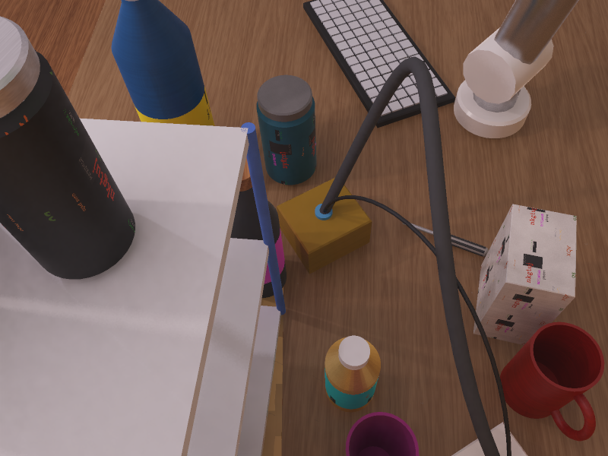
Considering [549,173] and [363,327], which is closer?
[363,327]

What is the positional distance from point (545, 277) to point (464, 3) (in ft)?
2.03

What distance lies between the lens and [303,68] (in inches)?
36.01

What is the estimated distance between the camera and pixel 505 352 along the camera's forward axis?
0.66 m

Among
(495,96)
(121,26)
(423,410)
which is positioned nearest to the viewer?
(121,26)

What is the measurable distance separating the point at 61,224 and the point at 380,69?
2.253ft

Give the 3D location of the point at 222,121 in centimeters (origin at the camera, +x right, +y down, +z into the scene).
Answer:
(-12.6, -16.4, 86.2)

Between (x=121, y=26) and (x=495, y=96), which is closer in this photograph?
(x=121, y=26)

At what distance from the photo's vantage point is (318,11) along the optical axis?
0.96 meters

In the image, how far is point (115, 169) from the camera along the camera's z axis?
389mm

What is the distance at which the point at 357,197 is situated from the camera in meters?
0.57

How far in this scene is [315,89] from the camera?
889 millimetres

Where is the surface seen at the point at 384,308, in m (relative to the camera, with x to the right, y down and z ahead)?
(0.100, 0.099, 0.694)

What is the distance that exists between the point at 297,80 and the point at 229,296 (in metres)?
0.31

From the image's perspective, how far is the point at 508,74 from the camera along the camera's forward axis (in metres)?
0.72

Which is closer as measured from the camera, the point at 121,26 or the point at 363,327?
the point at 121,26

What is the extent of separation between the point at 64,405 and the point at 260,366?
357mm

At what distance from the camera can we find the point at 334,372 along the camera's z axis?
1.822ft

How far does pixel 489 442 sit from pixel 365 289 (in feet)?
0.81

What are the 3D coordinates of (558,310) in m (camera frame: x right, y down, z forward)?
(0.259, 0.084, 0.570)

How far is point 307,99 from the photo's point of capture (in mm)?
680

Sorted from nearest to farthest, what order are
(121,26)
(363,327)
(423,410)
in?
(121,26) < (423,410) < (363,327)

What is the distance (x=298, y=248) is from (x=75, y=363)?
0.41m
